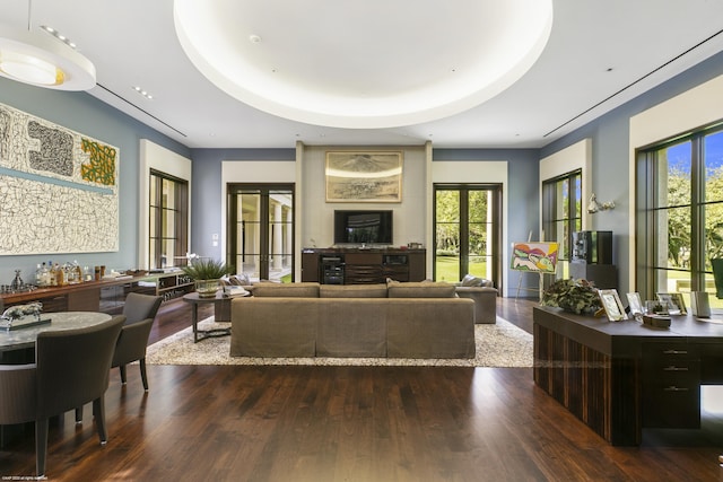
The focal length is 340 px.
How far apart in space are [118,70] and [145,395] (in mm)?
4247

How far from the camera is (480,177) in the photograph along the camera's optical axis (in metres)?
8.39

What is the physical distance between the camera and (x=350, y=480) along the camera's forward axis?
1.95m

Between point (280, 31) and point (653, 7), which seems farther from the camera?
point (280, 31)

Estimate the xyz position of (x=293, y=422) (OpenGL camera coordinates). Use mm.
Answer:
(-515, -1370, -2568)

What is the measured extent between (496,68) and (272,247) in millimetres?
6312

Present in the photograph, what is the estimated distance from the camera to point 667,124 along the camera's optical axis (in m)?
4.72

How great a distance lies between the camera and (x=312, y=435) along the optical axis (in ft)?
7.89

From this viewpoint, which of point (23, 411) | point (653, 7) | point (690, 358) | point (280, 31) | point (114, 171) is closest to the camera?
point (23, 411)

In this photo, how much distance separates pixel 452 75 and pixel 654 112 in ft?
9.70

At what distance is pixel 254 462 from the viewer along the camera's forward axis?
211cm

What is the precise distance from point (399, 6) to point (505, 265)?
6.36 meters

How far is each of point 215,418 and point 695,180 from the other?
6320mm

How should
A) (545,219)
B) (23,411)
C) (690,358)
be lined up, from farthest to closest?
1. (545,219)
2. (690,358)
3. (23,411)

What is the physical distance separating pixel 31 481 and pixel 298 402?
165 centimetres

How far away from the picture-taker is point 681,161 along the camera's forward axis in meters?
4.80

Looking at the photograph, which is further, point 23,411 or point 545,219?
point 545,219

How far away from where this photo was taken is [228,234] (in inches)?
341

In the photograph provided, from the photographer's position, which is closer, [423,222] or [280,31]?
[280,31]

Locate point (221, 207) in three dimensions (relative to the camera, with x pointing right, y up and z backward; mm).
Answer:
(-3512, 853, -8586)

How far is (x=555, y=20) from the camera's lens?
3551 mm

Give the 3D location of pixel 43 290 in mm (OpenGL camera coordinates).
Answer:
(-3832, -599, -4109)

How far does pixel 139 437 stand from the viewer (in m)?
2.38
